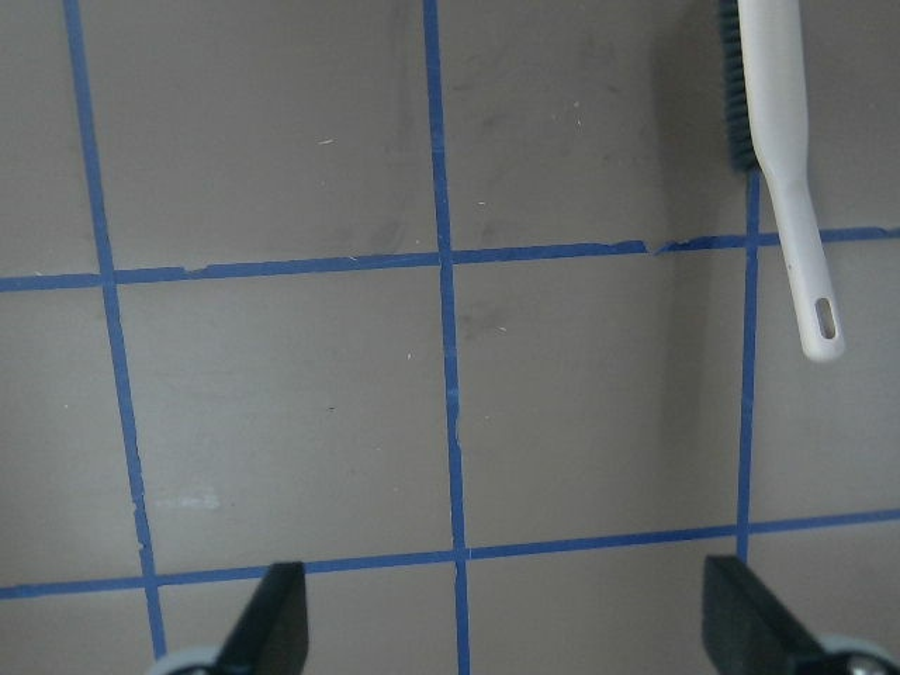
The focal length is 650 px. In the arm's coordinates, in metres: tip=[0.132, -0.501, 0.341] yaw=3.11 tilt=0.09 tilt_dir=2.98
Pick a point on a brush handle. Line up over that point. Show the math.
Brush handle: pixel (769, 21)
Where the gripper would land: (433, 364)
Gap right in the picture: about 0.222 m
Gap up in the picture: about 0.227 m
Picture right, in the arm's axes = (cos(yaw), sin(yaw)) = (cos(3.11), sin(3.11)) = (-1.000, 0.032)
Picture up, in the arm's axes = (-sin(yaw), cos(yaw)) = (-0.032, -1.000)
Move = gap right * picture right + gap up * picture up = 0.222 * (-1.000, 0.032) + 0.227 * (-0.032, -1.000) = (-0.229, -0.220) m
Target = tip + move = (0.132, -0.501) + (-0.229, -0.220) = (-0.097, -0.721) m
Distance to move = sqrt((-0.229)^2 + (-0.220)^2) = 0.318 m
Lined up before moving (within 0.02 m)? 0.318 >= 0.02, so no
